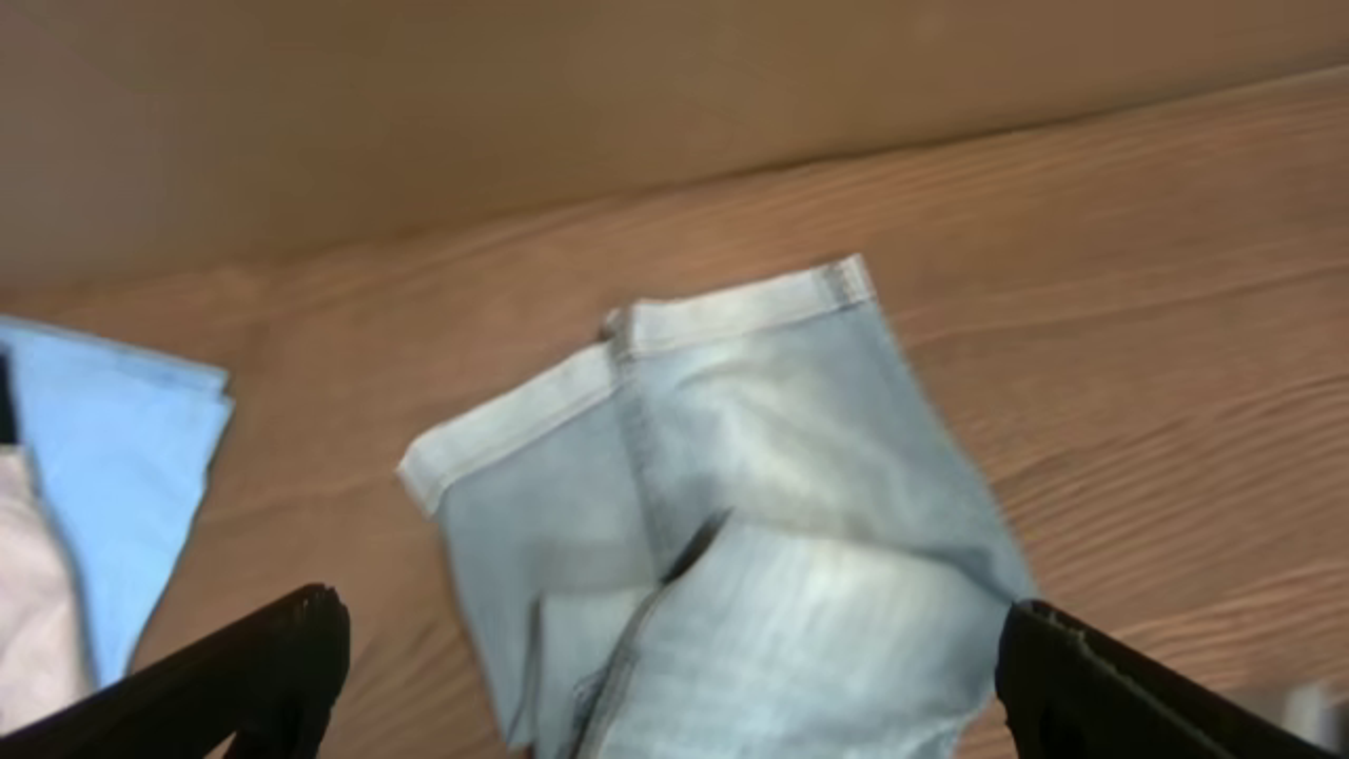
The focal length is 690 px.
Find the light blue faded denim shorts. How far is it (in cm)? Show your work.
Location: (743, 418)
Endpoints: (476, 650), (963, 459)
Apparent span = √((963 − 476)² + (650 − 459)²) = 523 px
Physical span ≈ 33.6 cm
Depth = focal length × physical span ÷ apparent span = 690 × 33.6 ÷ 523 = 44.3 cm
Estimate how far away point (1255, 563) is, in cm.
47.4
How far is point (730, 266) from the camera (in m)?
0.490
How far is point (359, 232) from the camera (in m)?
0.451
